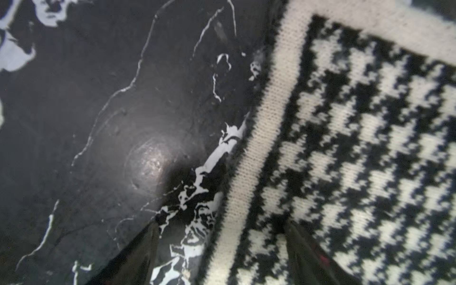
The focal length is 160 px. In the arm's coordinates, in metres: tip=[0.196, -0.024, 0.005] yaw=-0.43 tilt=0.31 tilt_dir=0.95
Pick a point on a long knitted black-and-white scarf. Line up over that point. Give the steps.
Long knitted black-and-white scarf: at (358, 148)
Spot straight below the gripper: (223, 229)
Gap right in the image: about 0.074 m
Gap up in the image: about 0.046 m
Image right, in the arm's axes = (cos(yaw), sin(yaw)) = (cos(-0.43), sin(-0.43)) = (0.909, -0.417)
Image up, in the arm's axes = (-sin(yaw), cos(yaw)) = (0.417, 0.909)
Move = gap right * image right + gap up * image up = 0.074 * (0.909, -0.417) + 0.046 * (0.417, 0.909) = (0.086, 0.011) m
Goal = tip + move = (0.196, -0.024) + (0.086, 0.011) = (0.282, -0.013) m
Distance to move = sqrt(0.086^2 + 0.011^2) = 0.087 m
Lined up before moving (within 0.02 m)? 0.087 >= 0.02, so no
